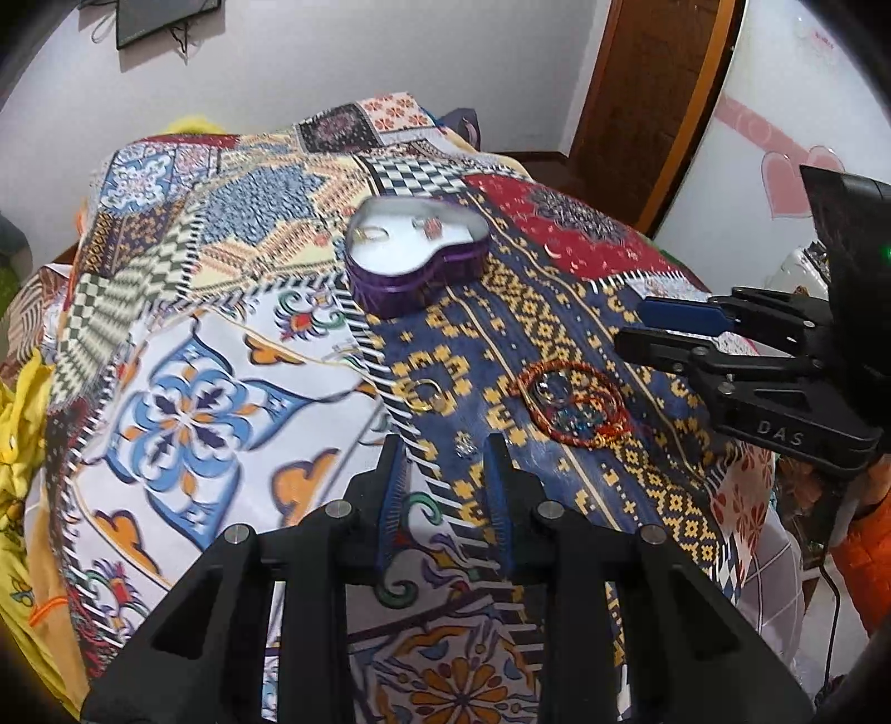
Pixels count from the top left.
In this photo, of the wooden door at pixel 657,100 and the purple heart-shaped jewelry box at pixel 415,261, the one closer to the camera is the purple heart-shaped jewelry box.
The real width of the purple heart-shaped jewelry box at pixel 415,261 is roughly 9.0 cm.
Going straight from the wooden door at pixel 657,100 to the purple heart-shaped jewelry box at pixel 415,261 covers 190.9 cm.
